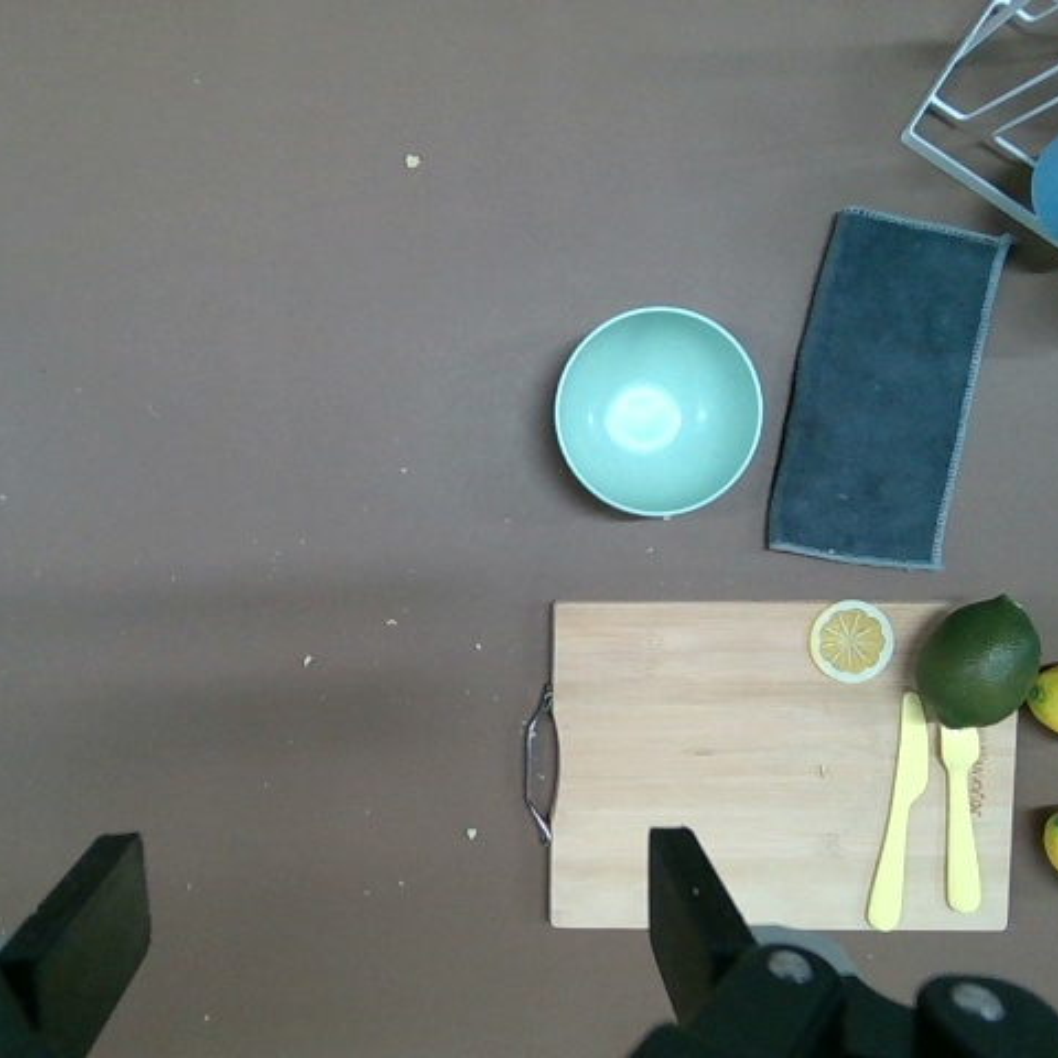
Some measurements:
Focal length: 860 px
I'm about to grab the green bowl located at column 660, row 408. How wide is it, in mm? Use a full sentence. The width of the green bowl located at column 660, row 408 is 131 millimeters.
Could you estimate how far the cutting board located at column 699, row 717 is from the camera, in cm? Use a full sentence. The distance from the camera to the cutting board located at column 699, row 717 is 60.0 centimeters.
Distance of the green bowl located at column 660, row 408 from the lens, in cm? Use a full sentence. The camera sees the green bowl located at column 660, row 408 at a depth of 58.5 centimeters.
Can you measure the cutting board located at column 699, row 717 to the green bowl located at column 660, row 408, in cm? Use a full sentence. Measured point to point, the cutting board located at column 699, row 717 and the green bowl located at column 660, row 408 are 21.8 centimeters apart.
